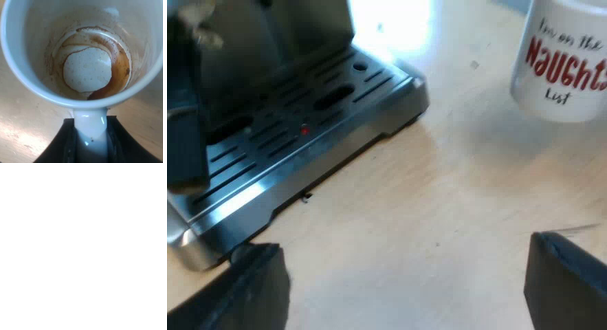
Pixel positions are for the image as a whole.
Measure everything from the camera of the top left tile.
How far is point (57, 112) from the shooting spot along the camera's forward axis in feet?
1.063

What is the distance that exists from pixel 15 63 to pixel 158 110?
0.256m

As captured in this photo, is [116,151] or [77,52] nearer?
[116,151]

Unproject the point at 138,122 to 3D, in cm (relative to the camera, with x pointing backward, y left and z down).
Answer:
(-30.5, -8.4, 6.1)

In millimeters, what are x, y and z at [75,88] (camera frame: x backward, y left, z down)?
(-165, 5, 5)

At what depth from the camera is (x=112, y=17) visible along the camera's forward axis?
0.148 metres

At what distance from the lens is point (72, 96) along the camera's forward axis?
16.1 centimetres

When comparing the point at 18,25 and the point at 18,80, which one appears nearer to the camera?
the point at 18,25

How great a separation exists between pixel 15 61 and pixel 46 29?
48mm

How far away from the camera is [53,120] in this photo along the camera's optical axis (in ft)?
1.059

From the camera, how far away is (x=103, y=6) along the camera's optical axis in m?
0.141

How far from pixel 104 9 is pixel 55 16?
0.109 ft

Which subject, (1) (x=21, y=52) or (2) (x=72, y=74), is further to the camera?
(2) (x=72, y=74)

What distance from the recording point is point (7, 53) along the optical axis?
99mm

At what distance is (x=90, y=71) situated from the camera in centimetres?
16.7

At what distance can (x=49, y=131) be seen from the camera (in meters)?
0.320

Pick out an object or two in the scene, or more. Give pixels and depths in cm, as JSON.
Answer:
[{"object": "mug", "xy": [87, 51], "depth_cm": 16.6}]

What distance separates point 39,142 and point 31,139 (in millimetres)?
13
